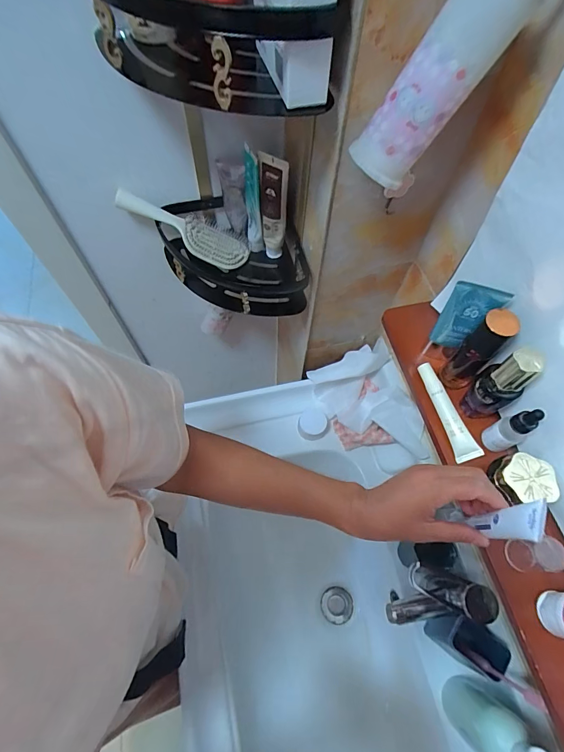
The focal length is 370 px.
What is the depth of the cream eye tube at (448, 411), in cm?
43.1
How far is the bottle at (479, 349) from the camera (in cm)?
40.3
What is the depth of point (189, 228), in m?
0.603
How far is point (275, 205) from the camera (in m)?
0.564
